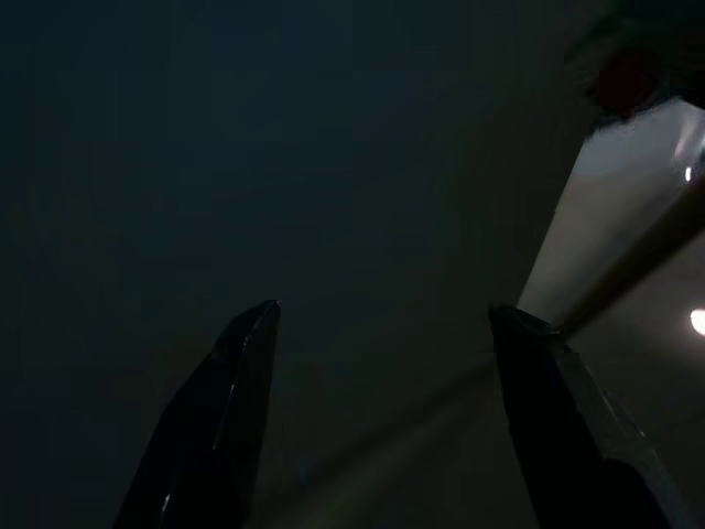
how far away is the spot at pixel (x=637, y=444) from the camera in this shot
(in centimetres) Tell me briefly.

The range from the camera to the spot at pixel (x=637, y=444) is 6.6 cm.

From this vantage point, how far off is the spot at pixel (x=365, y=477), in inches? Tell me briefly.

The spot at pixel (x=365, y=477) has a depth from the camera of 32.4 in.

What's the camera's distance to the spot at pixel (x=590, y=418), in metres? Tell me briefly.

Relative to the camera, the spot at pixel (x=590, y=418) sits at a depth of 0.070 m.

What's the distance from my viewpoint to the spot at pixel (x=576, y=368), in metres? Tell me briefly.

The depth of the spot at pixel (x=576, y=368) is 0.080 m.

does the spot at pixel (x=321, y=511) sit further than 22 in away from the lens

Yep

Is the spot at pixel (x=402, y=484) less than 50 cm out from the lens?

Nope

